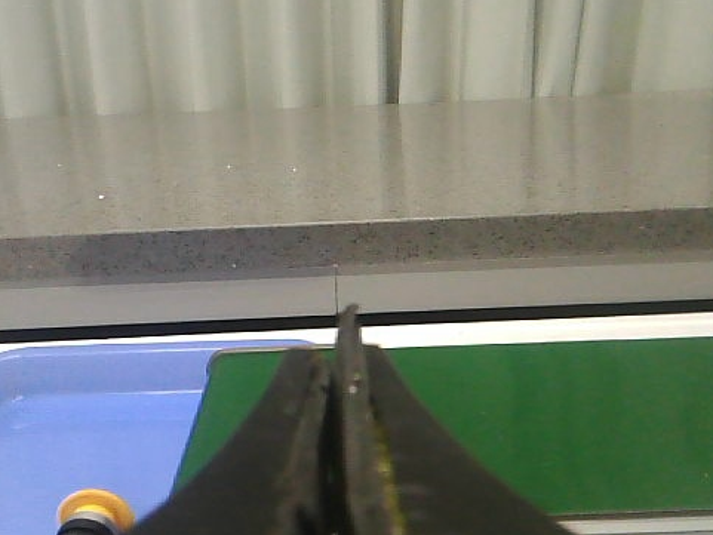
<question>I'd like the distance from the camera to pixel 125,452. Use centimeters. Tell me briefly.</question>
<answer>Somewhere near 47.2cm.</answer>
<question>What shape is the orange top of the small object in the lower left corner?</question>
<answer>Round</answer>
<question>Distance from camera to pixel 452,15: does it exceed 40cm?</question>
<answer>yes</answer>
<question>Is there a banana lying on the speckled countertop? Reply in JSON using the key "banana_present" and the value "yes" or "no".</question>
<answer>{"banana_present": "no"}</answer>
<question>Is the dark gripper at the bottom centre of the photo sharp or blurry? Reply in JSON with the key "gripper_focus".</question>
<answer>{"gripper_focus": "blurry"}</answer>
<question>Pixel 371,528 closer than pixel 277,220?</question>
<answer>yes</answer>
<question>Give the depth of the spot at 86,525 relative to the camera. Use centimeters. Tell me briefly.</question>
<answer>Estimated at 36.4cm.</answer>
